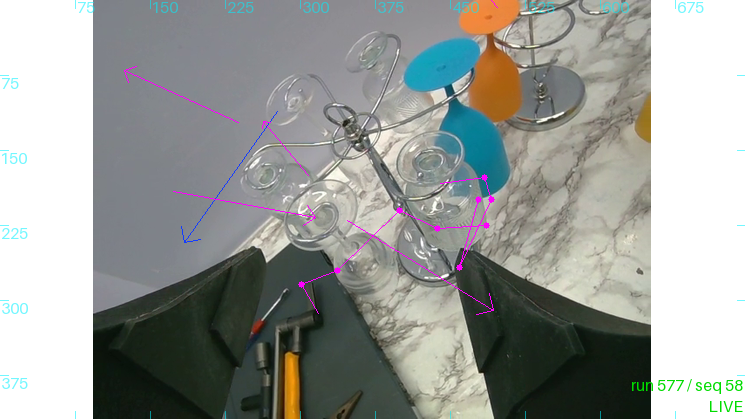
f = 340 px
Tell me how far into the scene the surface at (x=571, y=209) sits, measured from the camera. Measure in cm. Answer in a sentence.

The surface at (x=571, y=209) lies at roughly 54.4 cm from the camera.

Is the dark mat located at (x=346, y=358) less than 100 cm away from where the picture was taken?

yes

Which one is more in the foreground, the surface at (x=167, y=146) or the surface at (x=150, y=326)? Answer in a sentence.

Comparing the surface at (x=167, y=146) and the surface at (x=150, y=326), the smaller distance from the camera belongs to the surface at (x=150, y=326).

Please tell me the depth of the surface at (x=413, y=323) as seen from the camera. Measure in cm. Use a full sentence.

The distance between the camera and the surface at (x=413, y=323) comes out to 56.8 cm.

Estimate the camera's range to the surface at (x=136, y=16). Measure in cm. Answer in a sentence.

The camera sees the surface at (x=136, y=16) at a depth of 47.2 cm.

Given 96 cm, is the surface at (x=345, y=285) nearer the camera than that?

yes

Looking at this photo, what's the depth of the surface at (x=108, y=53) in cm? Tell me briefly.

The surface at (x=108, y=53) sits 48.1 cm from the camera.

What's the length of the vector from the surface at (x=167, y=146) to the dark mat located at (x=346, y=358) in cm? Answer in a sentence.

The distance from the surface at (x=167, y=146) to the dark mat located at (x=346, y=358) is 48.1 cm.

